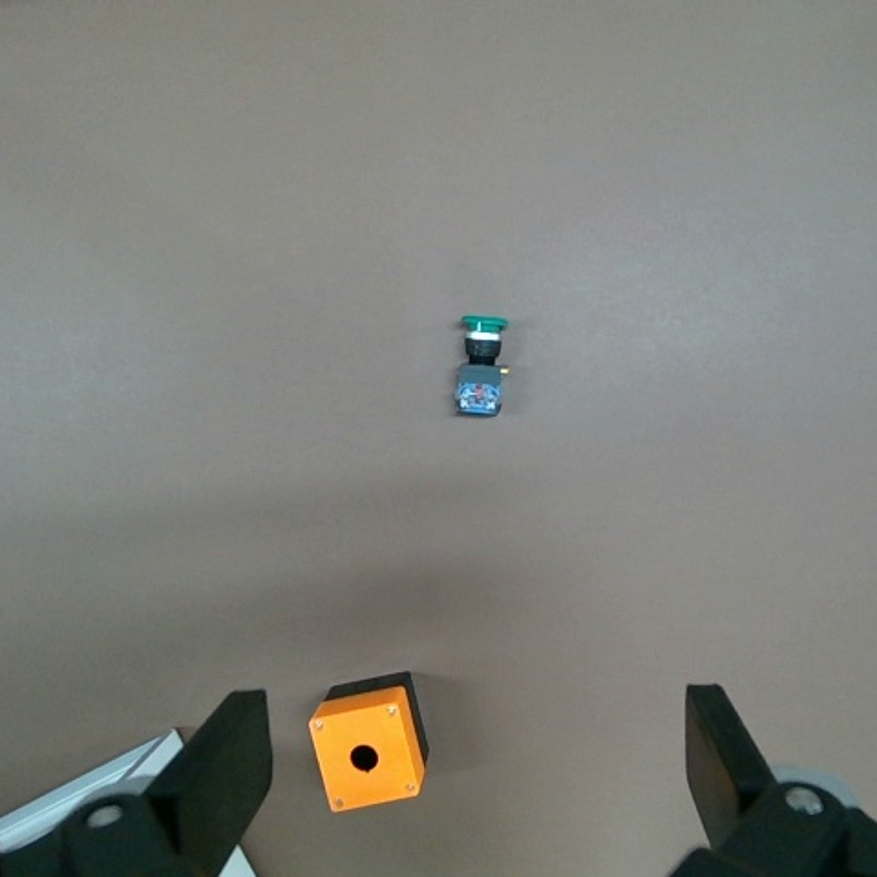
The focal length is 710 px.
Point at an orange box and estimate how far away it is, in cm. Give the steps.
Location: (368, 739)
Edge pixels: (356, 683), (382, 803)
Size in the image = sqrt((382 - 356)**2 + (803 - 683)**2) = 123 px
True size ~ 9.5 cm
Distance = focal length * true size / size in the image = 710 * 9.5 / 123 = 54.8 cm
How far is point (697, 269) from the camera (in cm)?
57.7
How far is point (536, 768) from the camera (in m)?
0.619
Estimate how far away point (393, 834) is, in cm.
62.6
